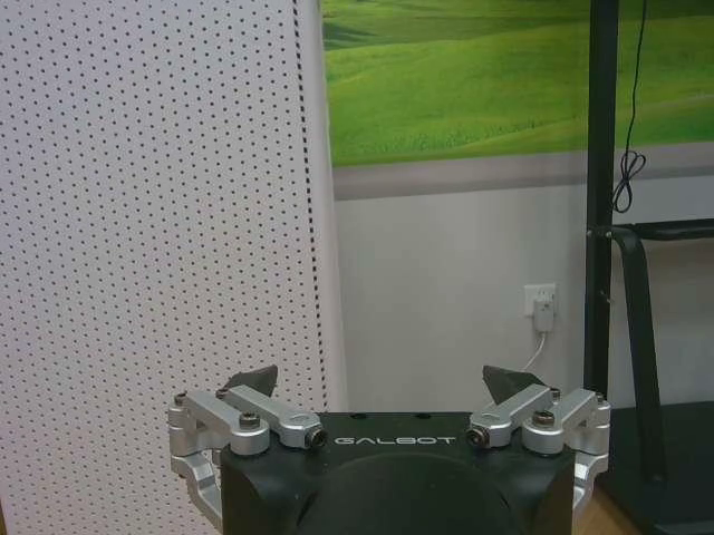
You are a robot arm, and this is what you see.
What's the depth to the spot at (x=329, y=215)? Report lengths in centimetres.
around 64 centimetres

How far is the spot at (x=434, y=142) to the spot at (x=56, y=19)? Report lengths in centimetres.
around 81 centimetres

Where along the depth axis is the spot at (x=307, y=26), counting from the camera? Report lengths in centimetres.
around 59 centimetres

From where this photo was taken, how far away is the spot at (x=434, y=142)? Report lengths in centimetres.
around 112 centimetres

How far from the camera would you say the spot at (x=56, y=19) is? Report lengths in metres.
around 0.58 metres

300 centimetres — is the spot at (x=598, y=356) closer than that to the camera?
yes

